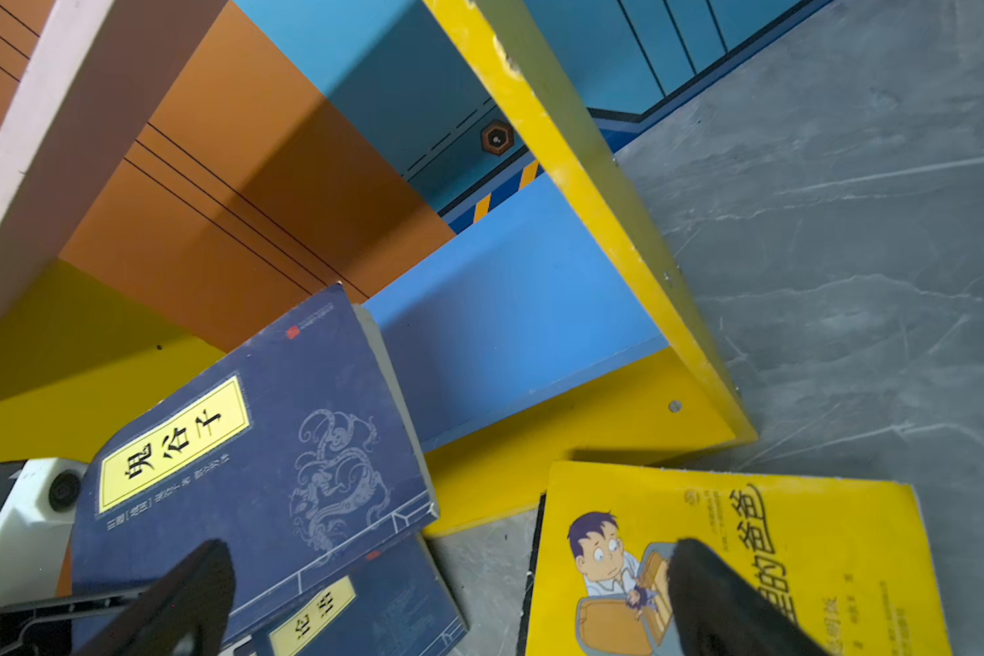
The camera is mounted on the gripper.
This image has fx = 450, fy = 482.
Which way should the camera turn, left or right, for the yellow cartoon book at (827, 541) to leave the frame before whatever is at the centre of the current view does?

Left

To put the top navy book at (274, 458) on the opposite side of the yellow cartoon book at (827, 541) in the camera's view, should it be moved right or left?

Right

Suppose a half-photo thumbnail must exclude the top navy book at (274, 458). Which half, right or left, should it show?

Right

